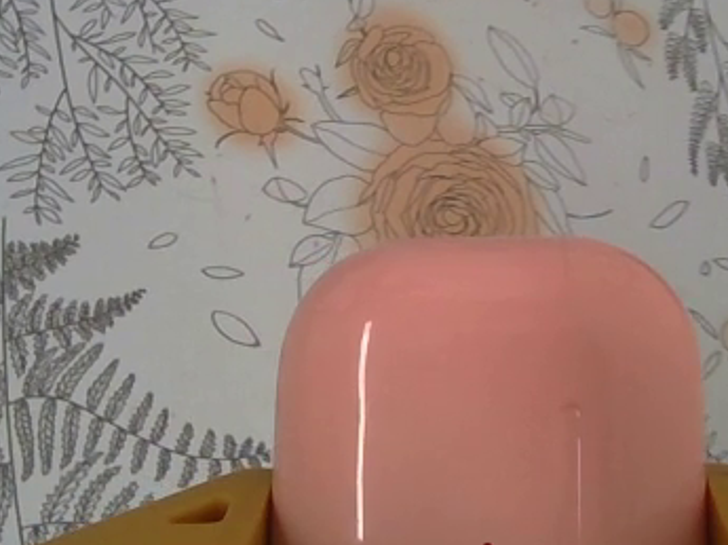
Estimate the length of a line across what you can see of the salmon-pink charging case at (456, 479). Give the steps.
True size ≈ 4.2 cm
Endpoints: (275, 479), (703, 479)
Size in pixels = 703 - 275 = 428 px
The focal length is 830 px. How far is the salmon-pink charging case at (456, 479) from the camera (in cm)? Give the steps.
Depth = focal length * true size / size in pixels = 830 * 4.2 / 428 = 8.1 cm
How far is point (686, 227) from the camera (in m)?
0.217
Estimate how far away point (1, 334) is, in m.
0.176
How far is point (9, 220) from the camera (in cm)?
18.4
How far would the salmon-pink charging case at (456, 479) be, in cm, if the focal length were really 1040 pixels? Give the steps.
Depth = focal length * true size / size in pixels = 1040 * 4.2 / 428 = 10.2 cm
